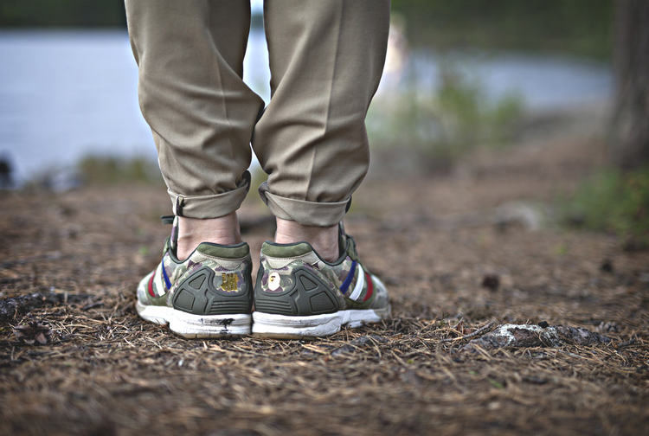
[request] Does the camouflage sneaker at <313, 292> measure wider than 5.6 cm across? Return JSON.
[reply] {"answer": true}
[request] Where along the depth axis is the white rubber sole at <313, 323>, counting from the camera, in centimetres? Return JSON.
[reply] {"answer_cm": 52.2}
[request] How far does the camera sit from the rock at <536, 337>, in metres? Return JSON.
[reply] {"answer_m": 0.523}
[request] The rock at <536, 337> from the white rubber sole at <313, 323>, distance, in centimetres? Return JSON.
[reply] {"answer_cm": 22.2}
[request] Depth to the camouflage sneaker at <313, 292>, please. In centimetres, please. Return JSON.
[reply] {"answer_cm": 52.3}
